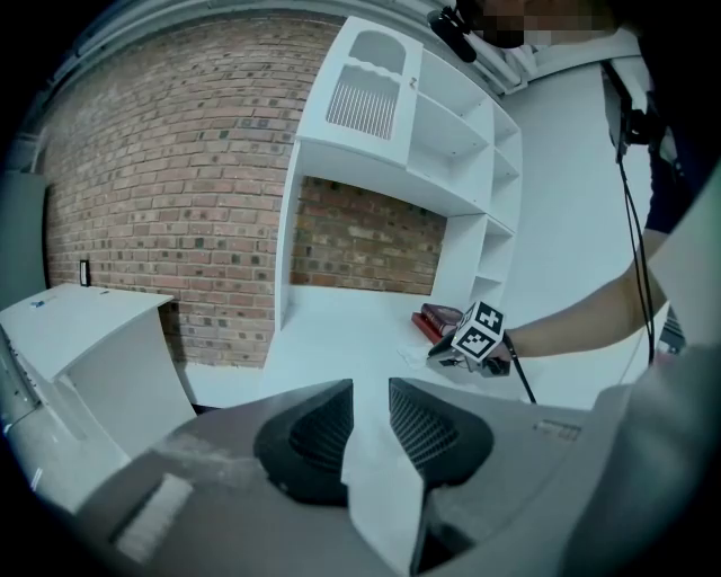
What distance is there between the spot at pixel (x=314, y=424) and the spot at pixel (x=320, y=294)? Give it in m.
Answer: About 0.629 m
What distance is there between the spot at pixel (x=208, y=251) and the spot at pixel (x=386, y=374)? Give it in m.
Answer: About 0.794 m
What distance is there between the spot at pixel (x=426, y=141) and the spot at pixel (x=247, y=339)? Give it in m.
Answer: About 1.232 m
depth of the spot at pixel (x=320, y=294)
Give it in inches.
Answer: About 26.5 in
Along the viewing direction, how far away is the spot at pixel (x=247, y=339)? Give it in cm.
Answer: About 68.8 cm
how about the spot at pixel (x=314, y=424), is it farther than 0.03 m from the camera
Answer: Yes
